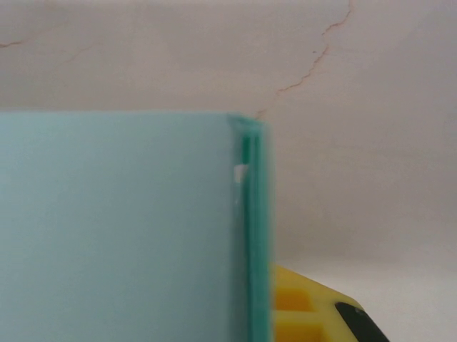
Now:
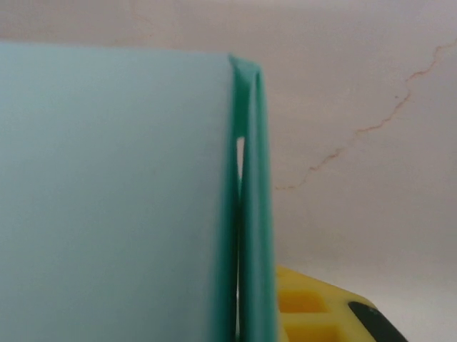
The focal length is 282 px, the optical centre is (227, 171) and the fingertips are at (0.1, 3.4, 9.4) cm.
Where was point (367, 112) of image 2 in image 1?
[286, 71]
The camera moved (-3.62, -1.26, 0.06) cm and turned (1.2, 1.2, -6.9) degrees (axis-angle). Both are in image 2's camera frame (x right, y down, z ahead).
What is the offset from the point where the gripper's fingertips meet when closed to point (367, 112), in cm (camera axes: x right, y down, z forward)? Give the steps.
Same point in image 1: (286, 71)
Lens distortion: small
Corrected for the turn = (286, 71) rotated by (-1.2, -1.2, 6.9) degrees = (291, 85)
Shift in x = 291 - 367 = -76 px
Pixels from centre = 291 - 227 = 64 px
Depth = (focal length × move right - pixels from centre × move ahead) / shift = (282 × (-3.62) - 64 × 0.06) / (-76) = (-1020.84 - 3.84) / (-76) = -1024.68 / (-76) = 13.5 cm
Right of the camera = (x - centre x) × depth / focal length = (367 - 227) × 13.5 / 282 = 6.7 cm
Down from the camera = (y - centre y) × depth / focal length = (112 - 171) × 13.5 / 282 = -2.8 cm
From the fingertips = (right, down, depth) - fingertips = (6.7, -2.8, 13.5) - (0.1, 3.4, 9.4) = (6.6, -6.2, 4.1) cm
Would the fingertips close on that exact spot? no
